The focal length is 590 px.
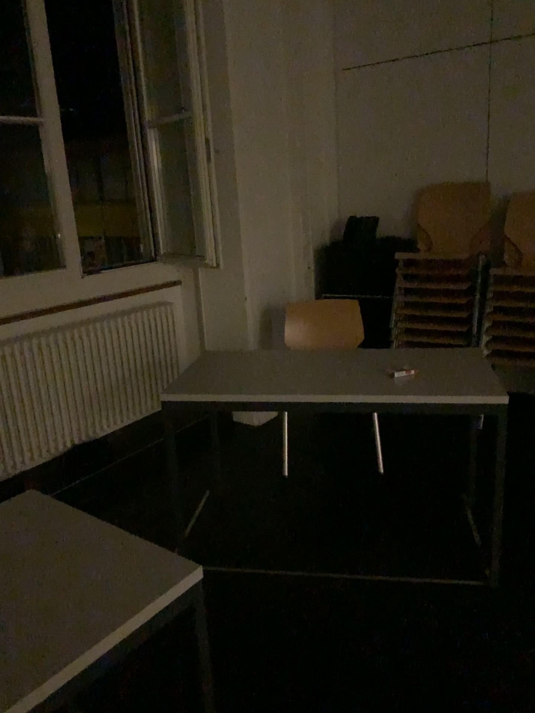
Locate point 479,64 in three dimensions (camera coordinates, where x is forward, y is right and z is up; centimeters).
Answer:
(343, 124, 165)

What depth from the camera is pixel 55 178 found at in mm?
2986

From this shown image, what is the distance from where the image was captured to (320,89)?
12.8 feet

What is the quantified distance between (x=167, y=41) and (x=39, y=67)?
0.70m

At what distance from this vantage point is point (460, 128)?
357 cm

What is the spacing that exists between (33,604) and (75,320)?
2.09m

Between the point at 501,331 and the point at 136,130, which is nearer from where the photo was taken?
the point at 501,331

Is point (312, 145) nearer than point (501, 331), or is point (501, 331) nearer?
point (501, 331)

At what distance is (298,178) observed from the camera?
12.8ft

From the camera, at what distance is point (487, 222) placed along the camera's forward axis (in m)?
3.60

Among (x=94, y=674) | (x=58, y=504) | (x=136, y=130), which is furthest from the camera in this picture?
(x=136, y=130)

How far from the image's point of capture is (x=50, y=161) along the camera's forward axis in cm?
295

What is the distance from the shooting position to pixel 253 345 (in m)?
3.71

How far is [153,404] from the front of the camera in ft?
11.6

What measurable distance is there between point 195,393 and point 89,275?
145cm

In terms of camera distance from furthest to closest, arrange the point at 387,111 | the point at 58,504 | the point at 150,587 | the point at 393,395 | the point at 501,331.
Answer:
the point at 387,111
the point at 501,331
the point at 393,395
the point at 58,504
the point at 150,587

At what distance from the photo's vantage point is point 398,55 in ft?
12.1

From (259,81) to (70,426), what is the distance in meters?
2.21

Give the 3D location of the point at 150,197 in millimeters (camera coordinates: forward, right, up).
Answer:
(3521, -689, 899)

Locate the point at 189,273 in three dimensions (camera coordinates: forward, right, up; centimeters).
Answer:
(366, -47, 47)

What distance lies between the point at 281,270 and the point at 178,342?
0.80 meters

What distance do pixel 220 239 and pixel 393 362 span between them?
142 cm
